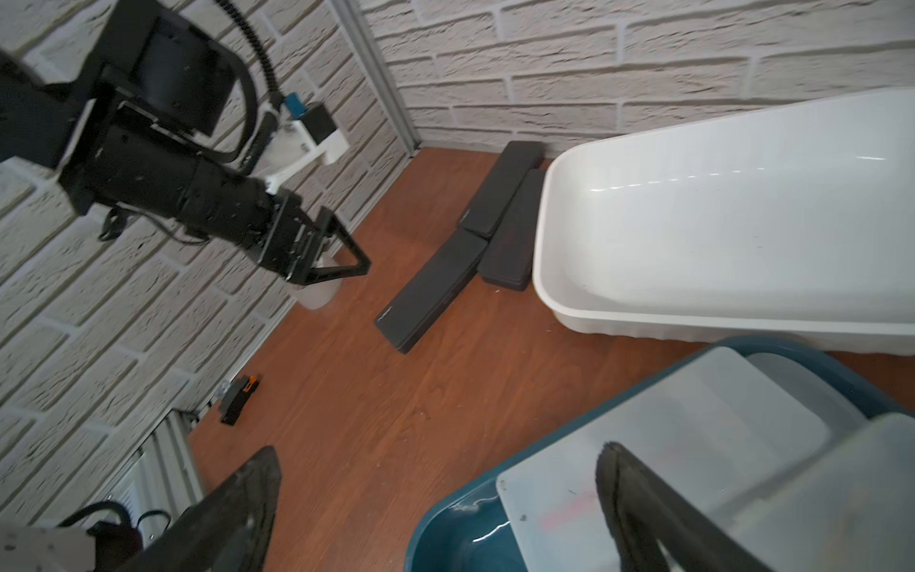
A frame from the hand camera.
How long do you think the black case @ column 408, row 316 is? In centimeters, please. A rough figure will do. 19 centimetres
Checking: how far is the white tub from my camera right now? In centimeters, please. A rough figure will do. 36 centimetres
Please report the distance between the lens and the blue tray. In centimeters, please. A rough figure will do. 30 centimetres
